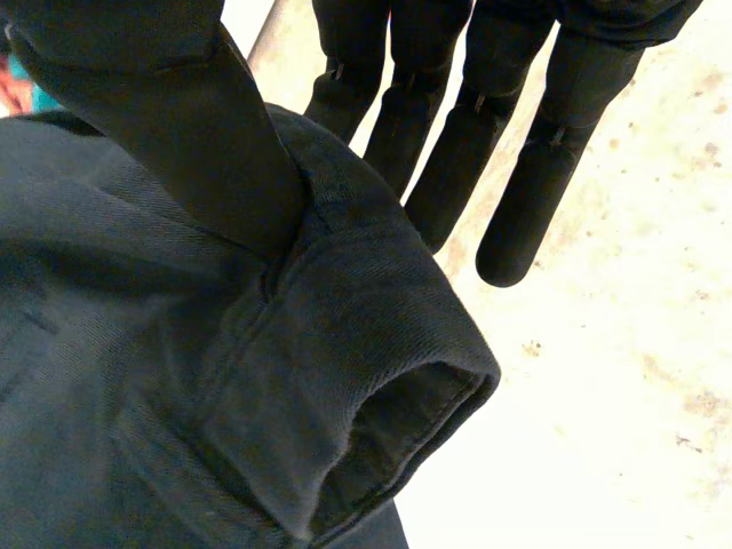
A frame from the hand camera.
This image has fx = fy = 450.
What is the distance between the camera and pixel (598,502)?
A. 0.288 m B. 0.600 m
B
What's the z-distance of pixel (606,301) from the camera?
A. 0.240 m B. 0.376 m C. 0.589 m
C
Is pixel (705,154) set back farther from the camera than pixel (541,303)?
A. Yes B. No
B
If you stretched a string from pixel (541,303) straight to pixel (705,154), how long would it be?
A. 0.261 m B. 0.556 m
A
